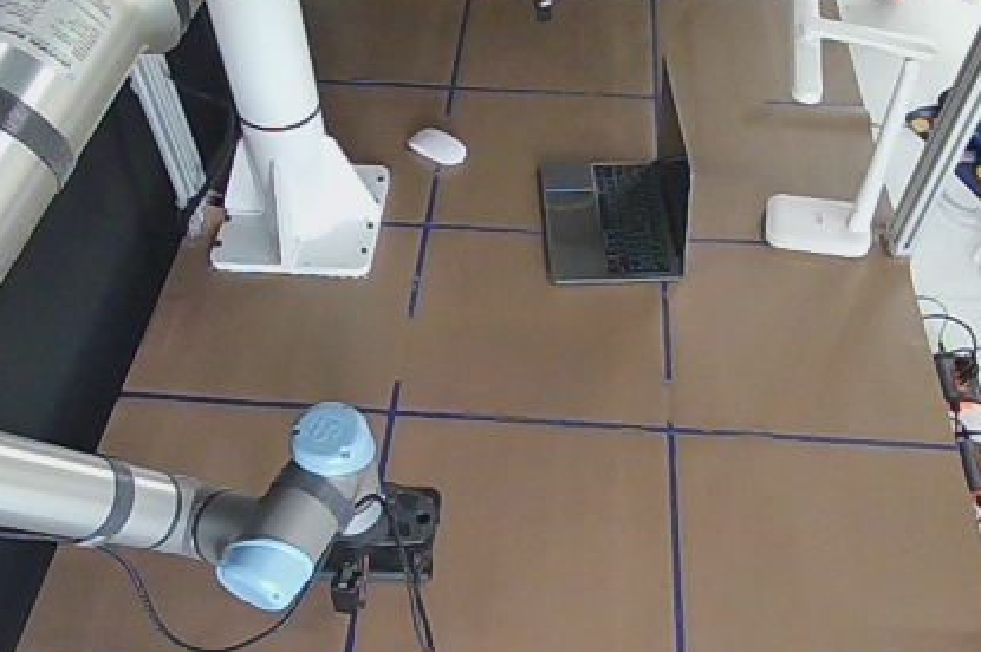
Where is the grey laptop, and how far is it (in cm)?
(629, 218), 149.3 cm
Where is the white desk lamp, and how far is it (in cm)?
(793, 225), 145.3 cm
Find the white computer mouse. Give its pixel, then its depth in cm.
(443, 147), 157.0 cm
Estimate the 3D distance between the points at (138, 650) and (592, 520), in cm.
58.5
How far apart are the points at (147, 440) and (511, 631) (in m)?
0.584
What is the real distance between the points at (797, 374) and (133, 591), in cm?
96.9
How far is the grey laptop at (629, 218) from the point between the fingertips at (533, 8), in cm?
36.6
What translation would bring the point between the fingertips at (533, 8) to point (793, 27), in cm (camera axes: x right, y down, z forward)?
35.6, 11.6, -17.8
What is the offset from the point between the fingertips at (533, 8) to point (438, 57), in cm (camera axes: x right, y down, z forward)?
-18.1, -9.4, 38.9
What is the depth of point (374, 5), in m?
1.888
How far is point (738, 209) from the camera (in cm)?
151.2
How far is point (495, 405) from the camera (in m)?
1.261
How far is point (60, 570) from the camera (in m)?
1.111
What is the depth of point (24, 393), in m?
1.195
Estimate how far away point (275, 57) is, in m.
1.186
